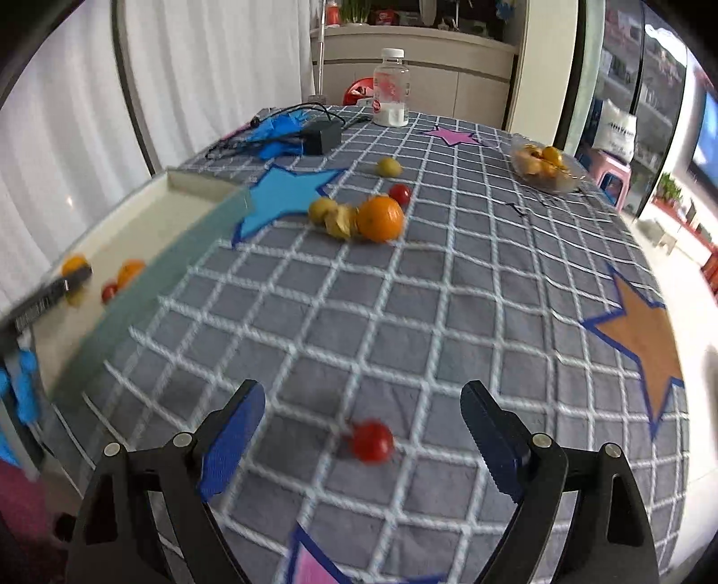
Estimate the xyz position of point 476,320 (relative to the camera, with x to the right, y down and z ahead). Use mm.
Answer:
(80, 10, 181)

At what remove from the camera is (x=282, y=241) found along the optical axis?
23.3 cm

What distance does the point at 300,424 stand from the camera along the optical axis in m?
0.141

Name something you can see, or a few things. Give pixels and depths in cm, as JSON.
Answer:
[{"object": "cherry tomato", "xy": [371, 441], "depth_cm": 12.1}]

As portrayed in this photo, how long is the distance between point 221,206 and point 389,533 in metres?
0.280

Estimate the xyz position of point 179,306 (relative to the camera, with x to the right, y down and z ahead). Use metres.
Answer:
(-0.149, -0.001, 0.192)

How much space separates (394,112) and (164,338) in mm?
496

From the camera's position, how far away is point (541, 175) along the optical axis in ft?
0.955

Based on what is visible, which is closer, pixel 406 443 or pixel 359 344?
pixel 406 443

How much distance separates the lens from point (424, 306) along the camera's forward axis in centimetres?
18.9

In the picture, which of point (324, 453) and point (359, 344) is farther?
point (359, 344)

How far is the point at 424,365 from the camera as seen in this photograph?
16.2 cm

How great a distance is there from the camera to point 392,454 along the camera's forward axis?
0.131 metres

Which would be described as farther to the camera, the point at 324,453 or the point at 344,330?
the point at 344,330

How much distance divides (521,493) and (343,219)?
21.1cm

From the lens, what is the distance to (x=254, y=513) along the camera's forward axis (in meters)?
0.108

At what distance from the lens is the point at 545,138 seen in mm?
1019

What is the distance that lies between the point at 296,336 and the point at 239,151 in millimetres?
383
